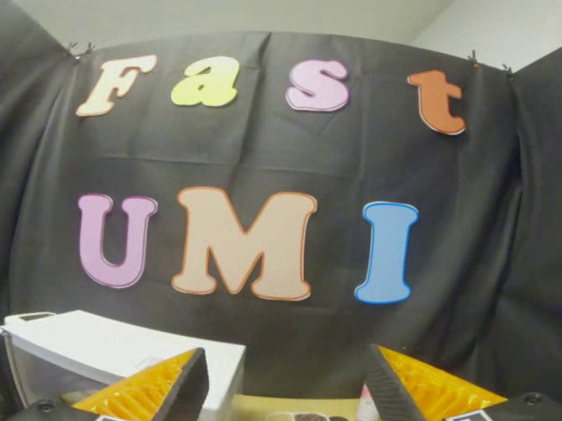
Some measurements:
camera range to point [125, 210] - 80.8 centimetres
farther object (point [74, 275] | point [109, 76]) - Point [109, 76]
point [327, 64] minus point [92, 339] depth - 46.9 centimetres
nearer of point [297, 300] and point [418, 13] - Point [297, 300]
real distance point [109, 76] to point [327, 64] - 79.6 centimetres
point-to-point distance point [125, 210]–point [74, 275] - 28.7 centimetres
